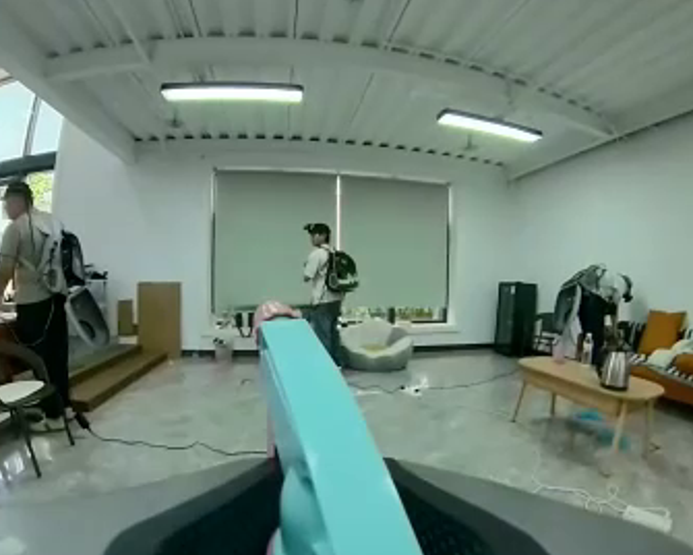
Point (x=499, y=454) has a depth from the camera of 1.60 m.
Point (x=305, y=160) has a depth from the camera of 4.35 m.
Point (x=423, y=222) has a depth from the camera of 4.74 m.
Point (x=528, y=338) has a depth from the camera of 4.10 m.
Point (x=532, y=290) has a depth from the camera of 4.17 m.
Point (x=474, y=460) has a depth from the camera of 1.56 m.
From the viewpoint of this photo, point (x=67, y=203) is 3.62 m away.
